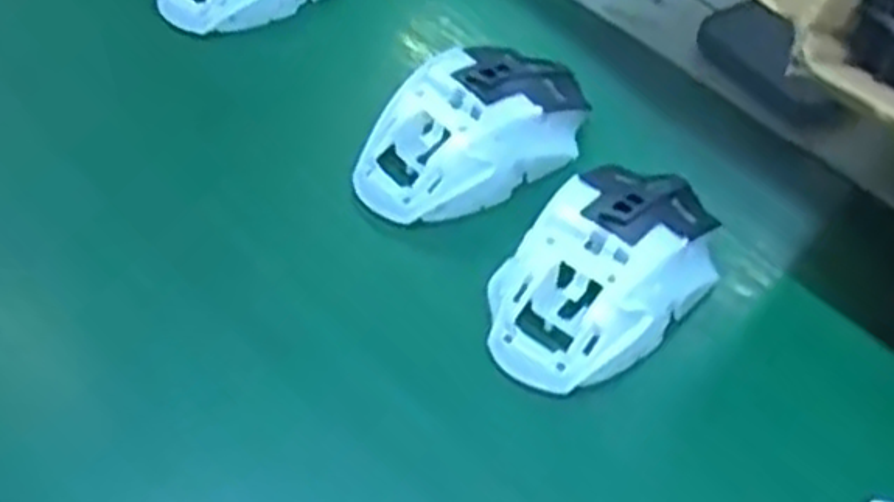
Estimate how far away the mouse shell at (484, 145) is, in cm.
45.8
